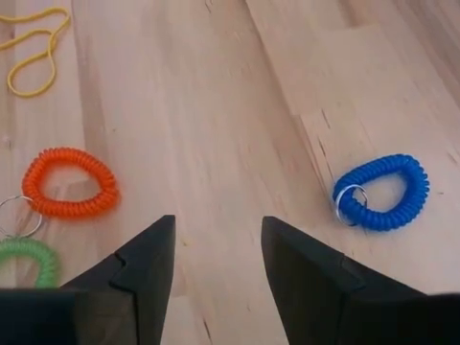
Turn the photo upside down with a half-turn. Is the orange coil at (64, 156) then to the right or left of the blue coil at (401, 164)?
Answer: Right.
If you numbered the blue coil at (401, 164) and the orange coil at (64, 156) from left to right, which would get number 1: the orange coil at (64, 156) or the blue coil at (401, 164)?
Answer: The orange coil.
